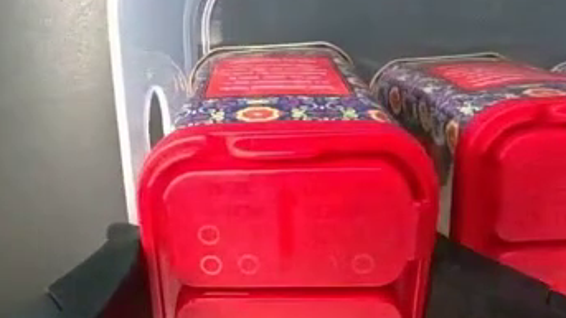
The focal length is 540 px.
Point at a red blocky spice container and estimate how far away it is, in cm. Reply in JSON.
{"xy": [291, 187], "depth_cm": 8.4}
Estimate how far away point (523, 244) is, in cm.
10.1
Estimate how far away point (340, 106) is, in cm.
9.6
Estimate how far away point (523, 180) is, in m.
0.097
